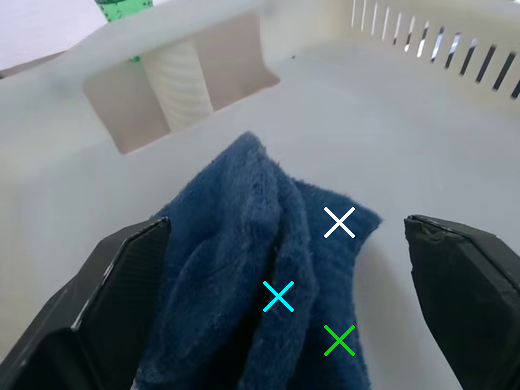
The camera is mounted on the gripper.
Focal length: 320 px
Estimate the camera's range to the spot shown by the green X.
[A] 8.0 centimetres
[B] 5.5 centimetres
A
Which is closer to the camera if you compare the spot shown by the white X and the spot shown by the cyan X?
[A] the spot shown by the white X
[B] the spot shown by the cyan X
B
